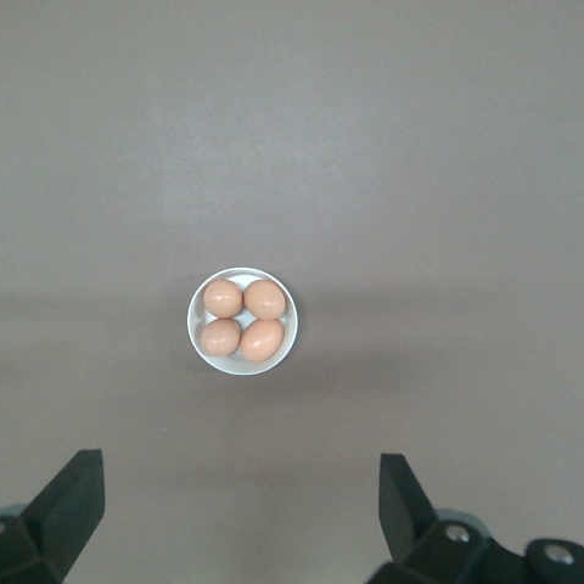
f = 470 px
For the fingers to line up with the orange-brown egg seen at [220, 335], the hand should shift 0.05 m to the left.
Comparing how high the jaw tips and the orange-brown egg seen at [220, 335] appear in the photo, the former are lower.
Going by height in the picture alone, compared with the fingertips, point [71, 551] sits lower.
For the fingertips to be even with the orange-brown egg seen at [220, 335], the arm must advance 0.34 m.
